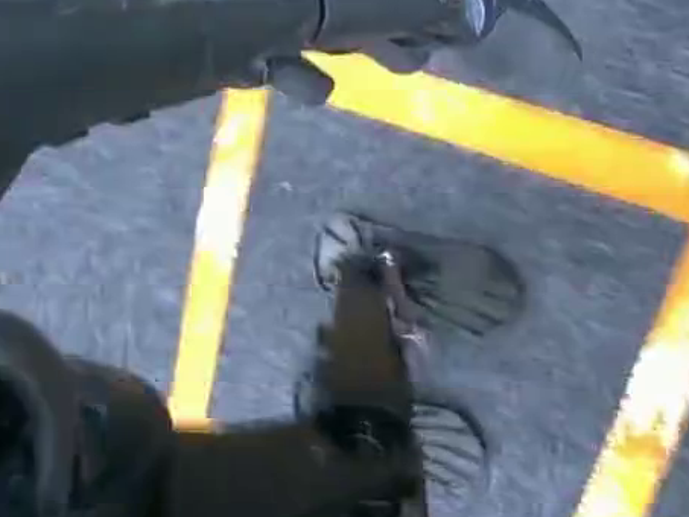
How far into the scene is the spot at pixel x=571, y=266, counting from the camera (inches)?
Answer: ~22.6 in.
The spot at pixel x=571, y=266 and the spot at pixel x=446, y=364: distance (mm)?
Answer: ~162 mm.
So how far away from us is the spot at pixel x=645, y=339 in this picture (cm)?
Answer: ~55.7 cm.
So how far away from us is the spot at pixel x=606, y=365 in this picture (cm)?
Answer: ~57.9 cm.
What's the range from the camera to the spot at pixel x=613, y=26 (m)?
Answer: ~0.512 m.
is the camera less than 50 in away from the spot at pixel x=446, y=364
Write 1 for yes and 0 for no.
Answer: 1
